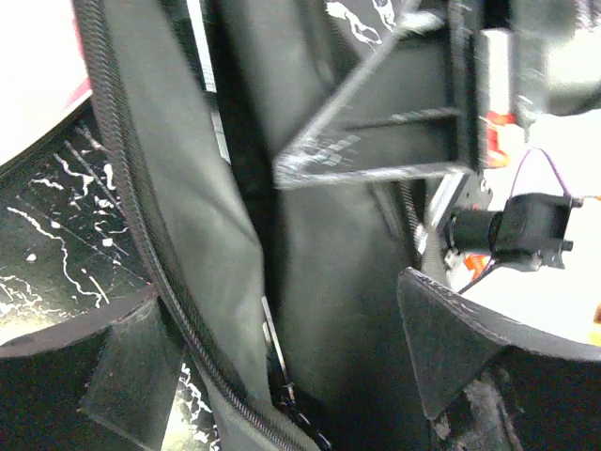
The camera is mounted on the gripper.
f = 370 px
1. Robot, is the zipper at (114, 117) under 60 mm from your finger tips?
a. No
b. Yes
a
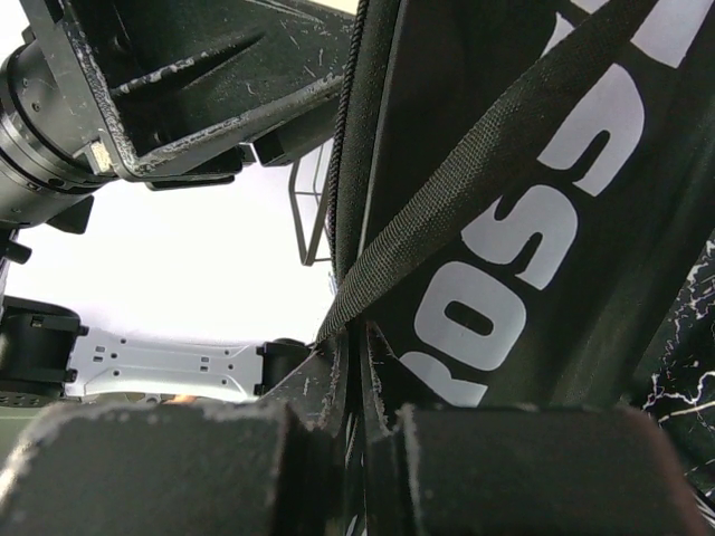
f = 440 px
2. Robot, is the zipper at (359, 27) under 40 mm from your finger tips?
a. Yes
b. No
b
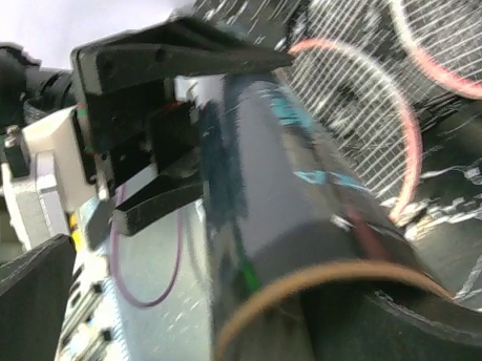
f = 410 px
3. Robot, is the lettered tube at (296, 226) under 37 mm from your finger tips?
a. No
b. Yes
a
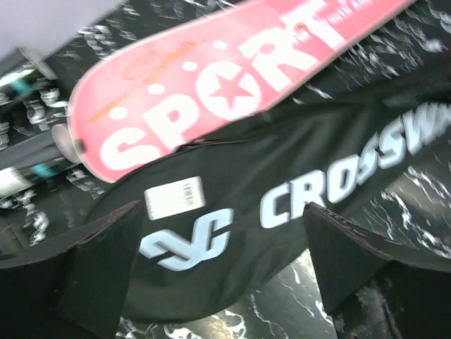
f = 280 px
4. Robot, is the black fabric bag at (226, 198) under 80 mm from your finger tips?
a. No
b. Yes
a
